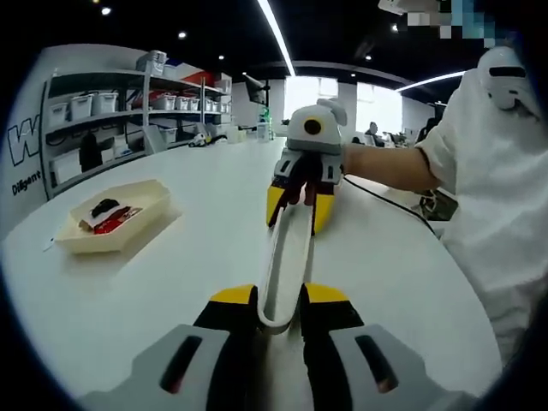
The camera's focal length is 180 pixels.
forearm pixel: (x=385, y=167)
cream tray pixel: (x=137, y=227)
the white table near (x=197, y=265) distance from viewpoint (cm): 14.2
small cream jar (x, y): can't see any small cream jar
